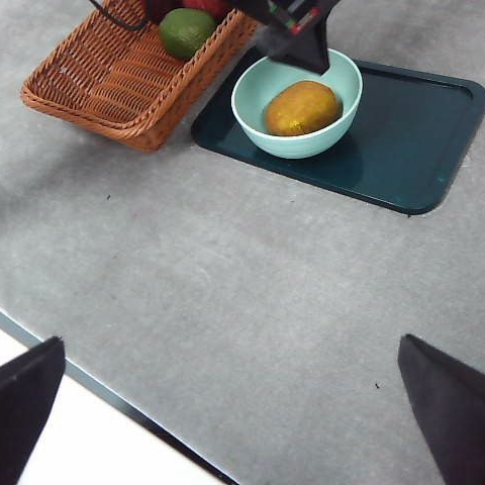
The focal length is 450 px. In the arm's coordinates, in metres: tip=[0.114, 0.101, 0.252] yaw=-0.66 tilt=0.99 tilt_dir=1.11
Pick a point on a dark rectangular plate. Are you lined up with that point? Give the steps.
Dark rectangular plate: pixel (397, 159)
Going straight down, the gripper lands at: (326, 472)
Error right in the image ≈ 0.095 m
Error up in the image ≈ 0.258 m
Image right, in the arm's axes = (cos(yaw), sin(yaw)) = (cos(-0.66), sin(-0.66)) = (0.790, -0.613)
Image up, in the arm's axes = (-sin(yaw), cos(yaw)) = (0.613, 0.790)
Move = error right * image right + error up * image up = 0.095 * (0.790, -0.613) + 0.258 * (0.613, 0.790) = (0.233, 0.146) m
Target = tip + move = (0.114, 0.101) + (0.233, 0.146) = (0.347, 0.247) m
Distance to move = sqrt(0.233^2 + 0.146^2) = 0.275 m
Lined up (within 0.02 m)? 0.275 >= 0.02, so no
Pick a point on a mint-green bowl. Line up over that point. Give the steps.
Mint-green bowl: pixel (267, 78)
Going straight down, the gripper lands at: (326, 472)
Error right in the image ≈ -0.015 m
Error up in the image ≈ 0.347 m
Image right, in the arm's axes = (cos(yaw), sin(yaw)) = (cos(-0.66), sin(-0.66)) = (0.790, -0.613)
Image up, in the arm's axes = (-sin(yaw), cos(yaw)) = (0.613, 0.790)
Move = error right * image right + error up * image up = -0.015 * (0.790, -0.613) + 0.347 * (0.613, 0.790) = (0.201, 0.283) m
Target = tip + move = (0.114, 0.101) + (0.201, 0.283) = (0.315, 0.384) m
Distance to move = sqrt(0.201^2 + 0.283^2) = 0.347 m
Lined up already (within 0.02 m)? 0.347 >= 0.02, so no
